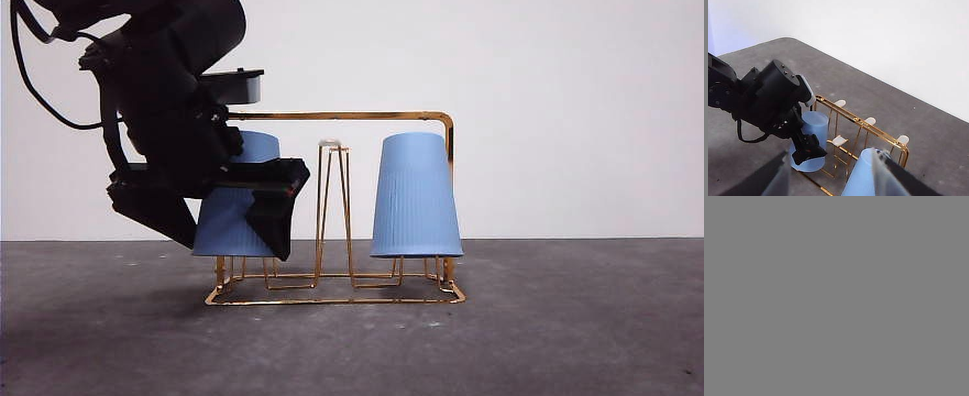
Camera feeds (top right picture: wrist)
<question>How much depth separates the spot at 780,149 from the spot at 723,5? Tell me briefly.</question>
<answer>About 0.70 metres further away.</answer>
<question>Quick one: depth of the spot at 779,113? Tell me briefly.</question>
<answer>0.45 metres or so.</answer>
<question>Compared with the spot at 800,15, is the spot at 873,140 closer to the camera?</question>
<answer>yep</answer>
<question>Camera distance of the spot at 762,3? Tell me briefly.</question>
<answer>Approximately 1.22 metres.</answer>
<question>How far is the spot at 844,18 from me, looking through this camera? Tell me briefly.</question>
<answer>Somewhere near 0.99 metres.</answer>
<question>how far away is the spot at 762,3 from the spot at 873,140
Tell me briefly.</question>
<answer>Just about 0.79 metres.</answer>
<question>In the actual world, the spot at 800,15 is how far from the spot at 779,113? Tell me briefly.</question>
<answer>Estimated: 0.75 metres.</answer>
